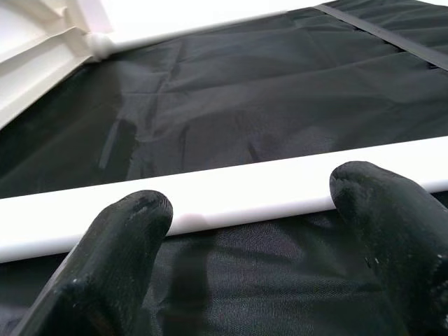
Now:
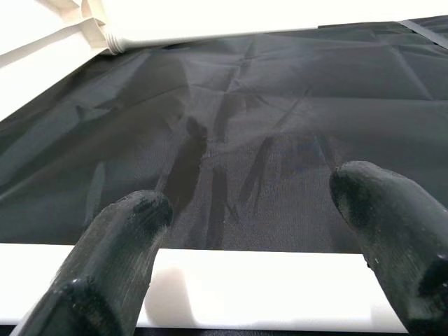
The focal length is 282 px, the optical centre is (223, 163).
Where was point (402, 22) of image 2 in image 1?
[316, 7]
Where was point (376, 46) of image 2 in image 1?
[292, 30]
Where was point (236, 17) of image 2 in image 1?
[167, 25]
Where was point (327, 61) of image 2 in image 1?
[249, 50]
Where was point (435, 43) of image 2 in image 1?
[341, 20]
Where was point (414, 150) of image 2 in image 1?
[316, 109]
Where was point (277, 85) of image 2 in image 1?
[203, 78]
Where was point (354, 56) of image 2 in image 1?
[272, 42]
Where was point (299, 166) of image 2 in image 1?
[220, 141]
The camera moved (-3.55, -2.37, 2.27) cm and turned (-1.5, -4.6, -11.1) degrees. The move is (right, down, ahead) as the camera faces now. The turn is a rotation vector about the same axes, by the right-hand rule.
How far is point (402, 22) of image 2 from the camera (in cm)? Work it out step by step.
In image 1: (316, 7)
Lens distortion: small
Without the rotation = (316, 7) rotated by (1.5, 4.6, 11.1) degrees = (374, 16)
Parallax in x = 374 - 402 = -28 px
Pixels from centre = 374 - 223 = 151 px
Depth = (focal length * move right - pixels from centre * move ahead) / parallax = (282 * (-3.55) - 151 * 2.27) / (-28) = (-1001.1 - 342.77) / (-28) = -1343.87 / (-28) = 48.0 cm
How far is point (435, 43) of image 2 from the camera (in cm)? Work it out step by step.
In image 1: (341, 20)
Lens distortion: small
Without the rotation = (341, 20) rotated by (1.5, 4.6, 11.1) degrees = (398, 34)
Parallax in x = 398 - 435 = -37 px
Pixels from centre = 398 - 223 = 175 px
Depth = (focal length * move right - pixels from centre * move ahead) / parallax = (282 * (-3.55) - 175 * 2.27) / (-37) = (-1001.1 - 397.25) / (-37) = -1398.35 / (-37) = 37.8 cm
